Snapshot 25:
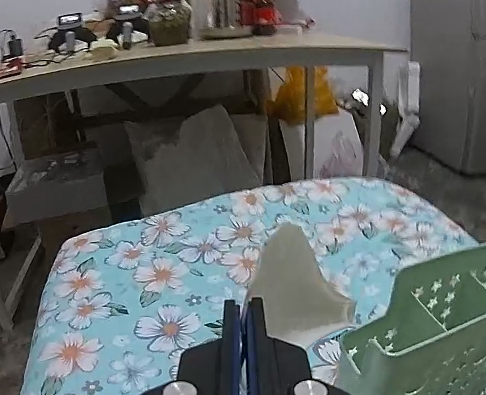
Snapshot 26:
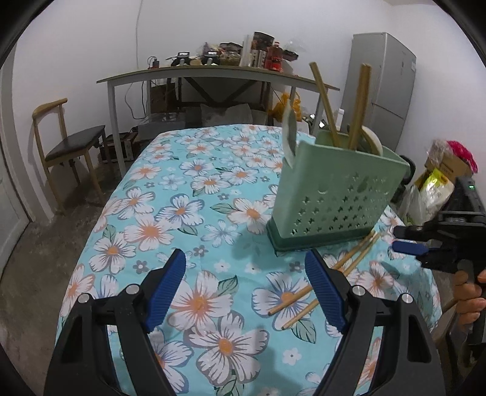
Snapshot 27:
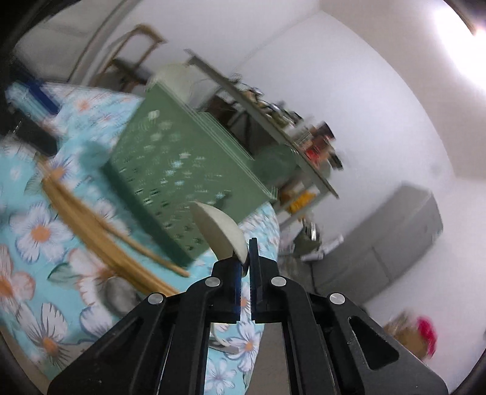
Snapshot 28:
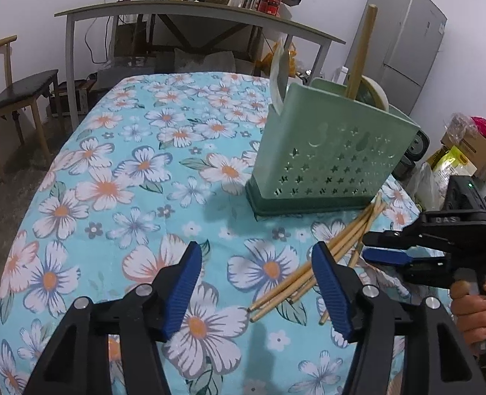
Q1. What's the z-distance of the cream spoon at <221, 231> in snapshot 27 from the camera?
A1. 0.11 m

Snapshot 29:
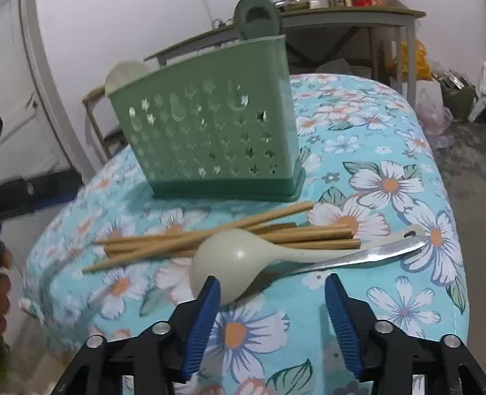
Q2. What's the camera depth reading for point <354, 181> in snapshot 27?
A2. 1.93 m

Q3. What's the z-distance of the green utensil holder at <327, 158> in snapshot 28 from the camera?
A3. 0.21 m

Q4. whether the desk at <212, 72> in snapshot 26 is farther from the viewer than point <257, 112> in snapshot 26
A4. no

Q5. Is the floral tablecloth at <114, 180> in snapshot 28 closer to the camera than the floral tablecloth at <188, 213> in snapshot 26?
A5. yes

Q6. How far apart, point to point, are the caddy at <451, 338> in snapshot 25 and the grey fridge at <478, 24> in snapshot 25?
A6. 1.88 m

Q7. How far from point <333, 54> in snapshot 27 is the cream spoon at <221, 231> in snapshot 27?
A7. 2.64 m

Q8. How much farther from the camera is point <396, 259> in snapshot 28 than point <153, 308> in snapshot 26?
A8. 0.14 m

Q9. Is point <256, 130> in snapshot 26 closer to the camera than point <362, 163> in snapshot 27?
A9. yes

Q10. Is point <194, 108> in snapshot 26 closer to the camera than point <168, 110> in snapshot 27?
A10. no

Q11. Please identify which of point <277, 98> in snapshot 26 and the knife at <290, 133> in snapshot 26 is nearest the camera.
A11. the knife at <290, 133> in snapshot 26

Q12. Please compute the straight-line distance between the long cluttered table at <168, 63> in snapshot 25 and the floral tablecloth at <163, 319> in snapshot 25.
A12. 0.57 m

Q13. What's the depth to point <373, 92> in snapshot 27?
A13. 1.62 m

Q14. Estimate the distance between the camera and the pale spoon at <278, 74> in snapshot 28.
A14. 0.16 m

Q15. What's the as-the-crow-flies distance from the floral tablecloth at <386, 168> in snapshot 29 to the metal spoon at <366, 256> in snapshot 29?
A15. 0.11 m

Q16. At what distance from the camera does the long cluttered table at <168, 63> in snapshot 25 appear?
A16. 0.80 m

